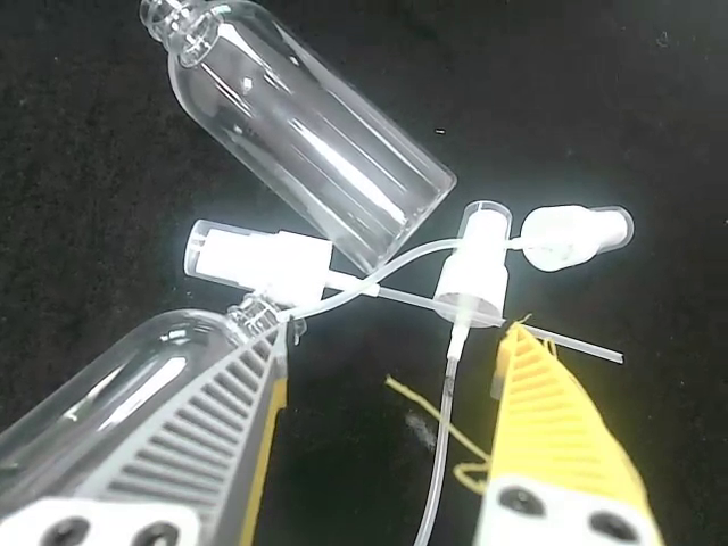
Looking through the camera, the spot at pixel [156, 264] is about 6.7 in away.
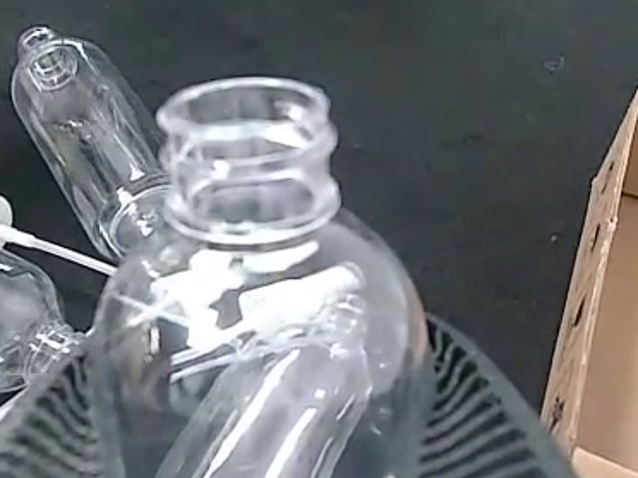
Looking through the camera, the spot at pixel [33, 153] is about 12.6 in away.
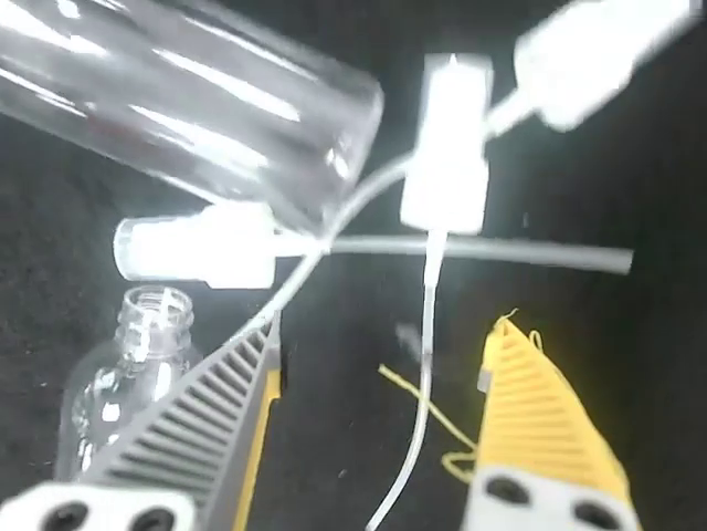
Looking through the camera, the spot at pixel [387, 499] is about 7.2 in away.
